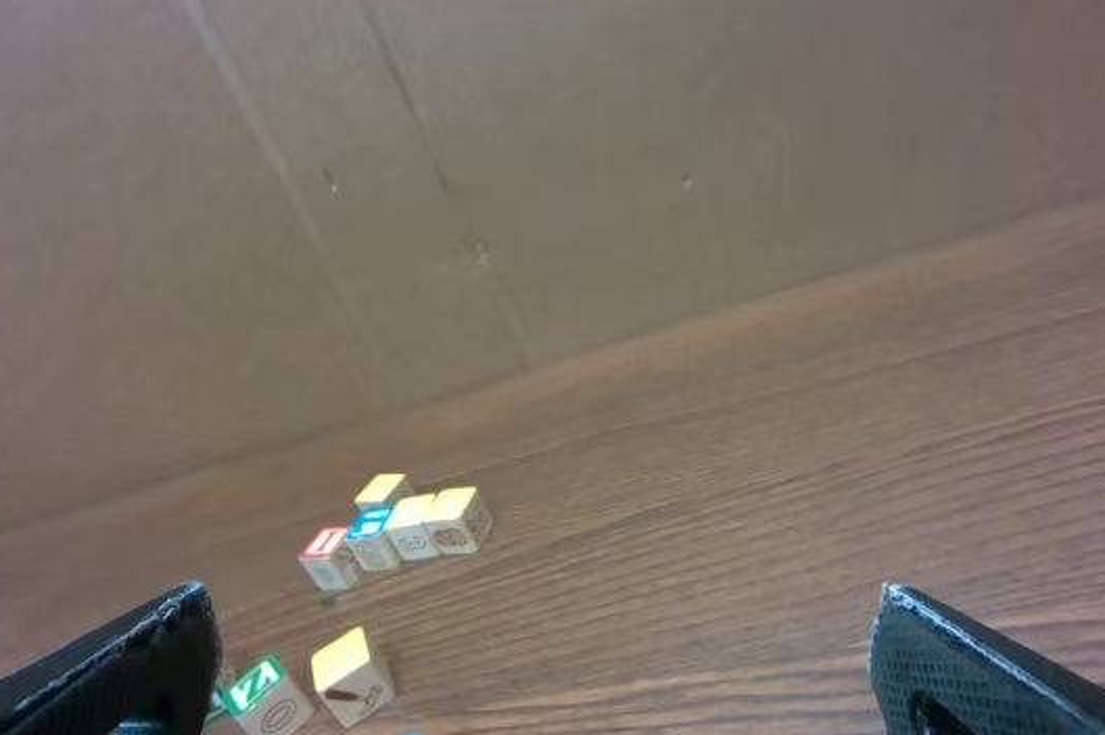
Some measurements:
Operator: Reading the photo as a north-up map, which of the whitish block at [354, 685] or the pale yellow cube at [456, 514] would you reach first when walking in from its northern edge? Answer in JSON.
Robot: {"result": "the pale yellow cube"}
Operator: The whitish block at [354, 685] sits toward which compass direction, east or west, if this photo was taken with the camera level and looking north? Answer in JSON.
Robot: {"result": "west"}
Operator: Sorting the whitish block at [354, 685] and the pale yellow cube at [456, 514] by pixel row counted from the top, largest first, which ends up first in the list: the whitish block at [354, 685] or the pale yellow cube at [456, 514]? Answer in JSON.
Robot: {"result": "the whitish block"}
